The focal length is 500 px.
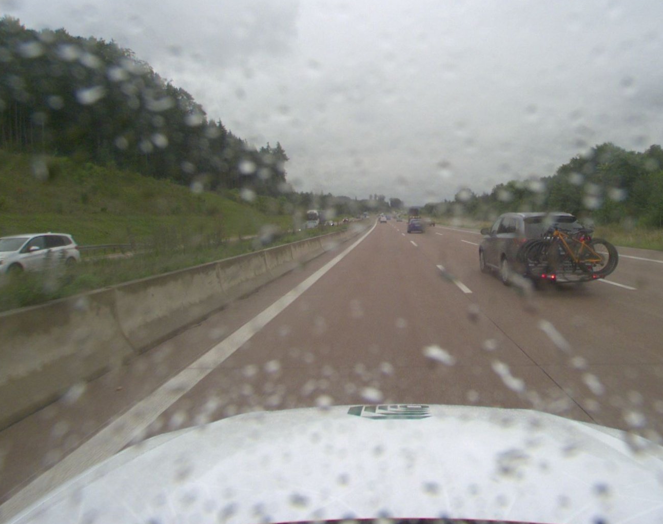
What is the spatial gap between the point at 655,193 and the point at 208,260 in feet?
173

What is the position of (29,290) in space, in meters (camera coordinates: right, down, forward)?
(-2.77, 0.23, 5.01)

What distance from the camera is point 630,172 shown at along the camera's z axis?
64989 mm

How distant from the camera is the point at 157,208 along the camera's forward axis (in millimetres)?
75876

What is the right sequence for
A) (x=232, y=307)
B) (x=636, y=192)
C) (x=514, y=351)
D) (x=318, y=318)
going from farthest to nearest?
(x=636, y=192) → (x=232, y=307) → (x=318, y=318) → (x=514, y=351)

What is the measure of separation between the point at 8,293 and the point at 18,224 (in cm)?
4429

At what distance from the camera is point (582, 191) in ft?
214

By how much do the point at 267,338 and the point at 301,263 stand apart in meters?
10.2

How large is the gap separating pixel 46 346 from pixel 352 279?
8.50 meters

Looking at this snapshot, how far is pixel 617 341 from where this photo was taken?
578 cm

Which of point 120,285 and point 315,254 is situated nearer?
point 120,285

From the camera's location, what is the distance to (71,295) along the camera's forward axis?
5452 millimetres

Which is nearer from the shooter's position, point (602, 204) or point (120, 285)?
point (120, 285)

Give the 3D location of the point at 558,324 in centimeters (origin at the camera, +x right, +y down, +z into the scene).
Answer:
(327, 87, 691)

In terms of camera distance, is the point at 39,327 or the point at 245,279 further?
the point at 245,279

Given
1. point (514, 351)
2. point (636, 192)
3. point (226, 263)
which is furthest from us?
point (636, 192)

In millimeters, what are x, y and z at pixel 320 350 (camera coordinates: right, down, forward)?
(-86, 1006, 6010)

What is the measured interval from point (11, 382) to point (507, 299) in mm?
7373

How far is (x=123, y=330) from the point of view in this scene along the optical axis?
611cm

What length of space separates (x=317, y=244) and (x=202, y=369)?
1700 centimetres

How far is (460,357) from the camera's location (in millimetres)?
5431

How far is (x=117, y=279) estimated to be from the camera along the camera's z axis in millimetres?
6648

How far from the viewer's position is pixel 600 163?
2707 inches
